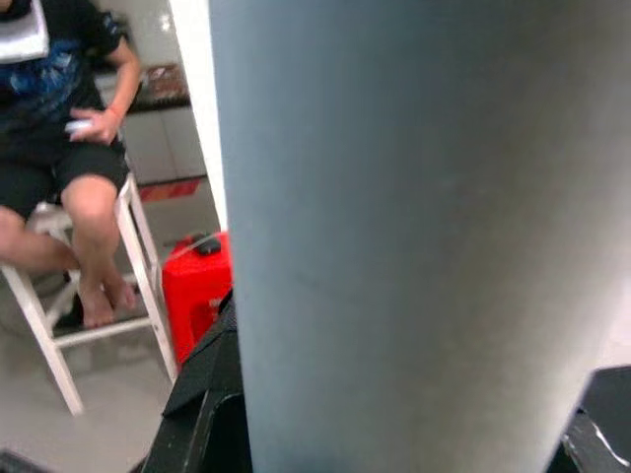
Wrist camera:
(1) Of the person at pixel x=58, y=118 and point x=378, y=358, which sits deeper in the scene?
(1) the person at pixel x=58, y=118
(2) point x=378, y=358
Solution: 1
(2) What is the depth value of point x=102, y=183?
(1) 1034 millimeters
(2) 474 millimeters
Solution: 1
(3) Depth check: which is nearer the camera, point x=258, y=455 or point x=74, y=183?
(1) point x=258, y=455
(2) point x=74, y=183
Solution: 1
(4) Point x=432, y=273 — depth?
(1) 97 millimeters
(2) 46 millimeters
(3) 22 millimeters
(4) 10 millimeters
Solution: 2
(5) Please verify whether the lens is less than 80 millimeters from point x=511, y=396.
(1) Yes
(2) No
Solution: 1
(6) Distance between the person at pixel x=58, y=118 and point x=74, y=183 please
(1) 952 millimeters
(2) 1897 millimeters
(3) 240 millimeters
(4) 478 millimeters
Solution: 3
